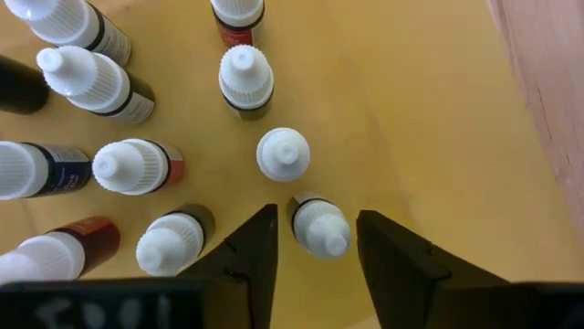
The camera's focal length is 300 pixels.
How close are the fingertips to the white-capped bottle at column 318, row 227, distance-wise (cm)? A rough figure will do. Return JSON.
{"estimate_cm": 2}
